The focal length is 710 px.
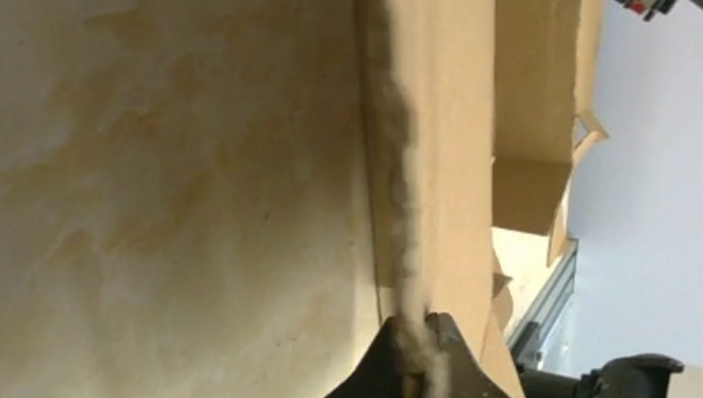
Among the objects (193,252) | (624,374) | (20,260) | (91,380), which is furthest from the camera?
(624,374)

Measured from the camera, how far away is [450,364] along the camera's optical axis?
11.2cm

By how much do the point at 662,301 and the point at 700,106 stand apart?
9.75 inches

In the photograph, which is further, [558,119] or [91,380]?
[558,119]

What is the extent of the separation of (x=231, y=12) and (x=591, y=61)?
23.99 inches

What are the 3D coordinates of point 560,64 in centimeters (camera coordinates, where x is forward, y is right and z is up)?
(45.4, 13.6, 8.7)

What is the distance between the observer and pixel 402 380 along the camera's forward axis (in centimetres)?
10.6

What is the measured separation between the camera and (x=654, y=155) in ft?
2.625

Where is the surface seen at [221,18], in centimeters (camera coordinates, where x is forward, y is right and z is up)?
(23.3, -4.0, 5.7)

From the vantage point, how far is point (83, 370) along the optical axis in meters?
0.200

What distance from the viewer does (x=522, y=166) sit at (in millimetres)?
488

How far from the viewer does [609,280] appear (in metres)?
0.874

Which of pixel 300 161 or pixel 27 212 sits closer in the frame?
pixel 27 212

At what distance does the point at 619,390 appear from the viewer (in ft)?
1.854

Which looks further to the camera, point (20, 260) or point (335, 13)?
point (335, 13)

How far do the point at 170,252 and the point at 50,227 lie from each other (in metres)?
0.046

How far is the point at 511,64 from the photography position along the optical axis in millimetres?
464

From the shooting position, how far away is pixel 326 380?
329 mm

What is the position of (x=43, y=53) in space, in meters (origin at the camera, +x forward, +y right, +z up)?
(0.177, -0.072, 0.034)

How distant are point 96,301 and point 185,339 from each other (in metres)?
0.042

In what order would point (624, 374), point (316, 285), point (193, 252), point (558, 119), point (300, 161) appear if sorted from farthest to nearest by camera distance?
1. point (624, 374)
2. point (558, 119)
3. point (316, 285)
4. point (300, 161)
5. point (193, 252)

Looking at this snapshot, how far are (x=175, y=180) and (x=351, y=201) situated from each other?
0.118 metres

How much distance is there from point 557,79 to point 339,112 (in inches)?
8.28
